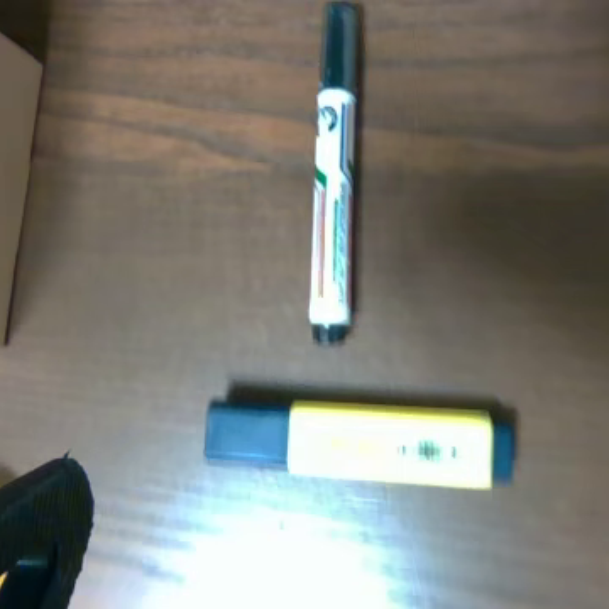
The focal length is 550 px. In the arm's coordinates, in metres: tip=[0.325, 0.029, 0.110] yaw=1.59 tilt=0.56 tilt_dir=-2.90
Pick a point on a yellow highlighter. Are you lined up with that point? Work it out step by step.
Yellow highlighter: pixel (410, 445)
Where the gripper would land: (394, 432)
Error right in the image: about 0.006 m
Error up in the image: about -0.005 m
Image right, in the arm's axes = (cos(yaw), sin(yaw)) = (cos(1.59), sin(1.59)) = (-0.019, 1.000)
Image up, in the arm's axes = (-sin(yaw), cos(yaw)) = (-1.000, -0.019)
Move = error right * image right + error up * image up = 0.006 * (-0.019, 1.000) + (-0.005) * (-1.000, -0.019) = (0.005, 0.006) m
Target = tip + move = (0.325, 0.029) + (0.005, 0.006) = (0.330, 0.035) m
Distance to move = sqrt(0.005^2 + 0.006^2) = 0.008 m
Lined up (within 0.02 m)? 0.008 < 0.02, so yes
